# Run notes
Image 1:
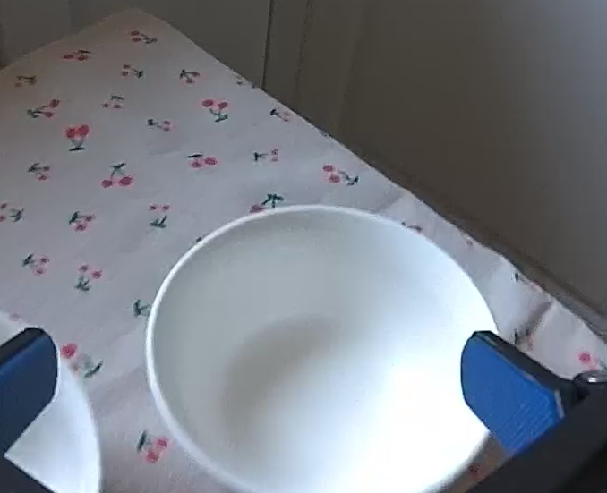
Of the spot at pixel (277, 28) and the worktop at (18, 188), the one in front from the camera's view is the worktop at (18, 188).
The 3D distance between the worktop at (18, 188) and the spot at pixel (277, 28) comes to 0.62 m.
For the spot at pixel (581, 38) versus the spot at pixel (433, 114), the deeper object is the spot at pixel (433, 114).
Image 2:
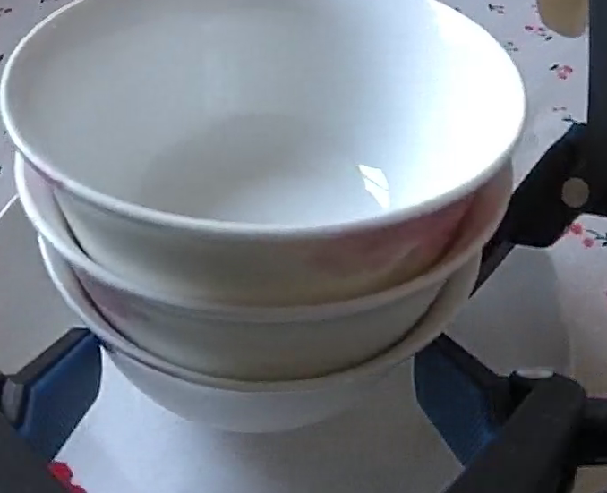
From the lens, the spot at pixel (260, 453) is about 0.20 m away.
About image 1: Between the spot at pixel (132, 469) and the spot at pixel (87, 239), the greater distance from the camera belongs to the spot at pixel (87, 239).
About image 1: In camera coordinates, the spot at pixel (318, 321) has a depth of 0.26 m.
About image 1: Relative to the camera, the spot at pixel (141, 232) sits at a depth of 0.29 m.
